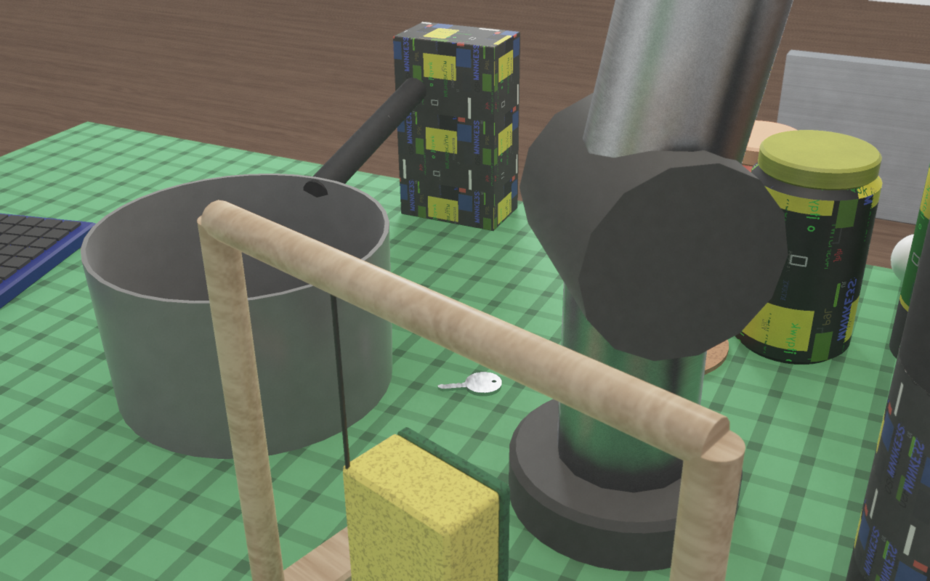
(1) Distance from the key located at <476, 384> to the jar located at <819, 242>, in centimetres?
Solution: 25.1
(2) When you look at this picture and think about how far things are from the camera, which would you say is nearer, the box located at <460, 123> or the spot at pixel <557, 140>?
Solution: spot at pixel <557, 140>
(3) Distance of the jar located at <819, 242> from the lens, in centimetres?
Solution: 66.8
